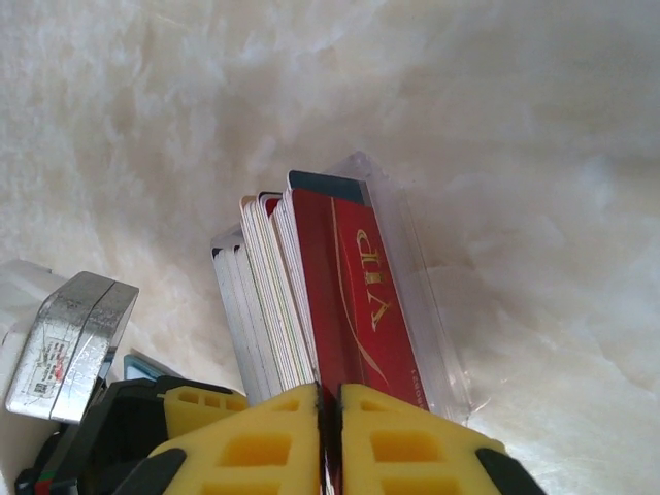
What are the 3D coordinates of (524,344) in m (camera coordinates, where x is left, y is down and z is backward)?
(-0.074, 0.035, -0.153)

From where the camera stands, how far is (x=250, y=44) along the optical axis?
223 millimetres

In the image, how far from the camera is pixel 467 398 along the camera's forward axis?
0.17 meters

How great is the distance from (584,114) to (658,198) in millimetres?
35

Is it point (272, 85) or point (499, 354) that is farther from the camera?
point (272, 85)

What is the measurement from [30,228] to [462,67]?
0.48 meters

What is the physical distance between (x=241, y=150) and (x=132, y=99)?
12.7 centimetres

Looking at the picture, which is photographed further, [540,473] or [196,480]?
[540,473]

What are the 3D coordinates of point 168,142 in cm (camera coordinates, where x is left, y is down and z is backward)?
(11.1, -7.5, -27.6)

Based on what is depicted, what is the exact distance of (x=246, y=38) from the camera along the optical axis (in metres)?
0.22

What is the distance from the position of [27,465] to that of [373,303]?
14.0 centimetres

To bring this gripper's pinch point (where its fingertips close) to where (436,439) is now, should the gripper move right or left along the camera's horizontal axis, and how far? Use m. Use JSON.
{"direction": "right", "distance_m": 0.017}

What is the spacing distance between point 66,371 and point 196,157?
0.17 metres

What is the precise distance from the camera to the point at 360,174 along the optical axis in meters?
0.19

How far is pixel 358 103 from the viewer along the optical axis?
0.19 metres

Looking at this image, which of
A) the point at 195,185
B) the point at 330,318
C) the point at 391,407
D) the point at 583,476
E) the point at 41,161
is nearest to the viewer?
the point at 391,407

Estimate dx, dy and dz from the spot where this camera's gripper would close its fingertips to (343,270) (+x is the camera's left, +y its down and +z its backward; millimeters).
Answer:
(-3, -30, -21)

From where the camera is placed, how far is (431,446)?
6.8cm

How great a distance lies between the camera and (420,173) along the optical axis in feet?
0.56

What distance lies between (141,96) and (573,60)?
0.27m

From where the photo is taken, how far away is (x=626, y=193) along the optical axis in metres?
0.13

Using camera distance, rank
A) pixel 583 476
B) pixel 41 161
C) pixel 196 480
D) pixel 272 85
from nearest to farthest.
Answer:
pixel 196 480 → pixel 583 476 → pixel 272 85 → pixel 41 161

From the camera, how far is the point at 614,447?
139mm

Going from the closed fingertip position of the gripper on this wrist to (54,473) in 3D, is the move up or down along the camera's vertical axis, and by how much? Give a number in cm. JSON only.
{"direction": "down", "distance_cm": 4.1}

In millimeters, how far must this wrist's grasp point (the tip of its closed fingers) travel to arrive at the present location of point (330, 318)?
22

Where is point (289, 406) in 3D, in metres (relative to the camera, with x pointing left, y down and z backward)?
(0.008, 0.031, -0.080)

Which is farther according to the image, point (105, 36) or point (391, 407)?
point (105, 36)
